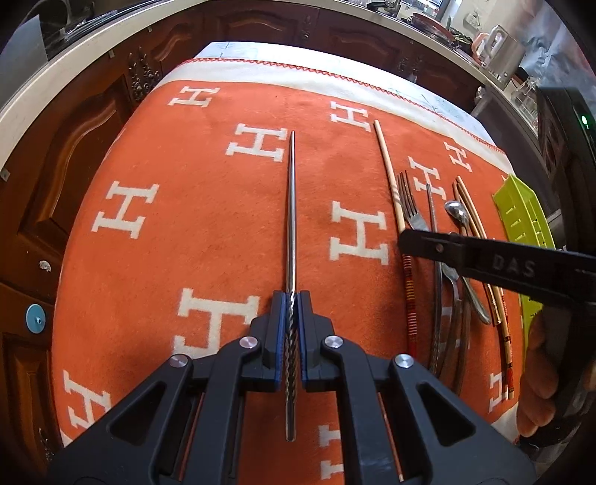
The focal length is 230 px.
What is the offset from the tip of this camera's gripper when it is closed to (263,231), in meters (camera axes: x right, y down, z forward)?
(-0.018, -0.037, 0.016)

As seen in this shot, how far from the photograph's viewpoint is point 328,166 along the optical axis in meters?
0.183

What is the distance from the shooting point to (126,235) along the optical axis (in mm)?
126

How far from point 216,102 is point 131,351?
23.0 centimetres

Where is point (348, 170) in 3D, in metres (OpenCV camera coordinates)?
(0.048, -0.054, 0.186)

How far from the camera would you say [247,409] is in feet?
0.320

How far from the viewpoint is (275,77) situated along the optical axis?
242 millimetres

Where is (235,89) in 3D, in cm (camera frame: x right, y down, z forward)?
(-6.4, -16.3, 21.6)

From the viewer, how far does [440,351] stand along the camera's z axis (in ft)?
0.425

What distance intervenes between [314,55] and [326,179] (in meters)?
0.316

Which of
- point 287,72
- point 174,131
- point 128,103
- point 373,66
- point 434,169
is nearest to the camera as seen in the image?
point 174,131

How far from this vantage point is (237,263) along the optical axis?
5.28 inches

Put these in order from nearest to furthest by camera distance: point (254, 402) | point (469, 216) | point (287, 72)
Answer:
point (254, 402), point (469, 216), point (287, 72)

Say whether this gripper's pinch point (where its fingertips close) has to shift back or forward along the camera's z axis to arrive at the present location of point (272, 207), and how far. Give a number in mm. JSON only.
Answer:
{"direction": "forward", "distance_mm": 25}

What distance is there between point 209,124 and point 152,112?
7.4 cm

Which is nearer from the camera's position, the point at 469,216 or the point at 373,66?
the point at 469,216

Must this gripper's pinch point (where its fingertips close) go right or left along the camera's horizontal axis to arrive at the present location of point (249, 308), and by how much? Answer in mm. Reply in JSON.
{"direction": "left", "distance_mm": 24}

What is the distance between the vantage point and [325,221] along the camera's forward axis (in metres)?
0.158

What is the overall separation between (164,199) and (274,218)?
0.080 metres

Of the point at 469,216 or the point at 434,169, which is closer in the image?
the point at 469,216

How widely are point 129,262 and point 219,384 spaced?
107mm

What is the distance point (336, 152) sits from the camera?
0.633 feet

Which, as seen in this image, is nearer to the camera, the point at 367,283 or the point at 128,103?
the point at 367,283

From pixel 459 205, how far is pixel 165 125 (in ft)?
0.988

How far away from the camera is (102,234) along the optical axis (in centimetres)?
12.2

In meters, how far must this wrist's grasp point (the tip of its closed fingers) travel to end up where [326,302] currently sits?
0.022

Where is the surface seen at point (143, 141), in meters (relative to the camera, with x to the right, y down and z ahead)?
(-0.133, -0.083, 0.163)
